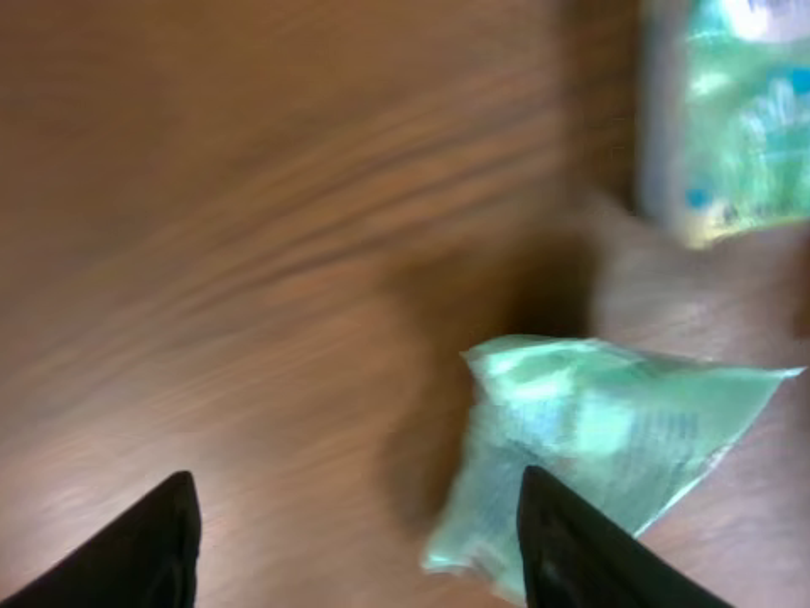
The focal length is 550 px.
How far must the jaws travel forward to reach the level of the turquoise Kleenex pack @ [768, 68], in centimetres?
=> 7.6
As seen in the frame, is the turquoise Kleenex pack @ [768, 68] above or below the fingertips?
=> above
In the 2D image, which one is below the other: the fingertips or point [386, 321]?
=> the fingertips
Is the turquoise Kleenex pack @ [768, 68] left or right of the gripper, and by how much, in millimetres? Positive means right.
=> 101
